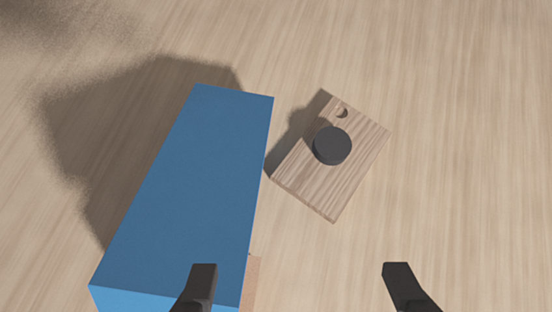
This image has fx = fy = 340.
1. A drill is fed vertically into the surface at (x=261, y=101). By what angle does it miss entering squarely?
25 deg
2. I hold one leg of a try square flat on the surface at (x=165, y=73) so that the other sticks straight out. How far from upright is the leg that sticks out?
0 deg
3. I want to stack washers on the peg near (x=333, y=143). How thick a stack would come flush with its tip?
1.3 cm
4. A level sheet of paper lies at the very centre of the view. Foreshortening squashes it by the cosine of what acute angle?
24 deg
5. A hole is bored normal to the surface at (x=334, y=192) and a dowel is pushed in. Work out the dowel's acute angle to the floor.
90 deg
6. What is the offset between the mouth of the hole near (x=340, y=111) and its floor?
0.4 cm
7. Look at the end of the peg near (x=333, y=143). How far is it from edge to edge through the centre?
3.6 cm
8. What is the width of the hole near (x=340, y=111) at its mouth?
1.5 cm
